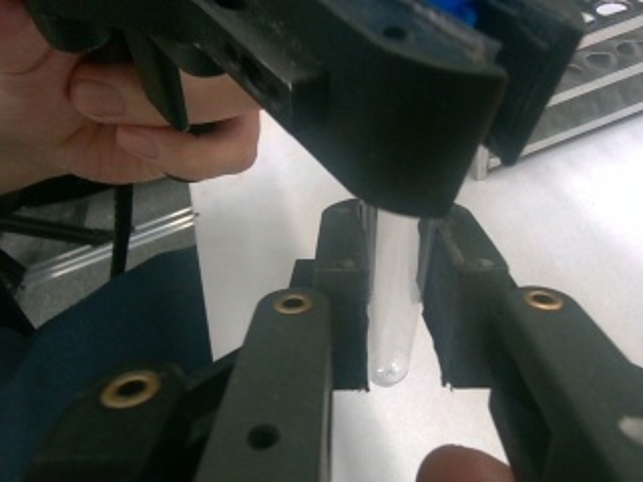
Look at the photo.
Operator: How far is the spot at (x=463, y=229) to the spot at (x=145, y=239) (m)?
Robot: 1.285 meters
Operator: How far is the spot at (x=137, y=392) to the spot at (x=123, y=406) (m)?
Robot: 0.005 meters
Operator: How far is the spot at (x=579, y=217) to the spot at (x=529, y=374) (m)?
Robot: 0.199 meters
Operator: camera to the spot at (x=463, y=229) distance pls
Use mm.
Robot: 88 millimeters
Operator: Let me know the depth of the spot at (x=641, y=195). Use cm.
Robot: 22.3 centimeters
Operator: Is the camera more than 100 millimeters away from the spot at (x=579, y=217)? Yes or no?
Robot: yes
